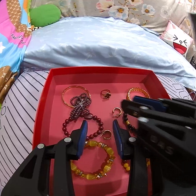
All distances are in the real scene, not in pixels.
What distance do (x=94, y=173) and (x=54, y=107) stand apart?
14.3cm

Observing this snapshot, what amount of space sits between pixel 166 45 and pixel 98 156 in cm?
93.0

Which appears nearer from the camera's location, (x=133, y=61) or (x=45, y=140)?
(x=45, y=140)

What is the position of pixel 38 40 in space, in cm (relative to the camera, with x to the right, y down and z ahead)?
(-27.0, -26.1, 29.4)

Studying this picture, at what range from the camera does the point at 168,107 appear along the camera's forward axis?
0.315ft

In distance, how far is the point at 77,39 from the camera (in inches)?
11.56

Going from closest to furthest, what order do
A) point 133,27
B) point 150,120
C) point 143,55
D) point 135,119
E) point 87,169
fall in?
1. point 150,120
2. point 87,169
3. point 135,119
4. point 143,55
5. point 133,27

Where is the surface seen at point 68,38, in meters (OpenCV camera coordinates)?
(-0.119, -0.234, 0.298)

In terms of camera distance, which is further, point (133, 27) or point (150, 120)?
point (133, 27)

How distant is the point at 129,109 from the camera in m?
0.110

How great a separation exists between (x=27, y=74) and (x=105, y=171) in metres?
0.317

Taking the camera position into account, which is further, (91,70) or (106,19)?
(106,19)

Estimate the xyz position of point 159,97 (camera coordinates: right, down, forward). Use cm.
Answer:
(14.0, 0.0, 18.0)

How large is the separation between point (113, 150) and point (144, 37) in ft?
2.294

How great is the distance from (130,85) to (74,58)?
21.0 cm

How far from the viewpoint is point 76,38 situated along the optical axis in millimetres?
302

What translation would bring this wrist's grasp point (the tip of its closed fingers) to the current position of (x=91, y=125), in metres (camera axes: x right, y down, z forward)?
(-0.014, 0.014, 0.026)

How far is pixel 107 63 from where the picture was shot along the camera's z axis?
324 mm

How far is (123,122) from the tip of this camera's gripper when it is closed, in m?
0.059

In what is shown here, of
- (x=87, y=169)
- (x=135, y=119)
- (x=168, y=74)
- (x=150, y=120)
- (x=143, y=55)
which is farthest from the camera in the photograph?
(x=168, y=74)

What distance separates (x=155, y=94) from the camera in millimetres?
192

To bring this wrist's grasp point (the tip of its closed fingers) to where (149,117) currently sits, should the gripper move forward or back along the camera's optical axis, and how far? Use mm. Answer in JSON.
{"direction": "back", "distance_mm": 57}

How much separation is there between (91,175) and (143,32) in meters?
1.001

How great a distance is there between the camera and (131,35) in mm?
440

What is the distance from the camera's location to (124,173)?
10.9 centimetres

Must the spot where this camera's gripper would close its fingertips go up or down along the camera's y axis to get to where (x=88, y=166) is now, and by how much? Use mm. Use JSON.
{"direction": "down", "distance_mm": 72}

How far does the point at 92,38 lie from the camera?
0.310m
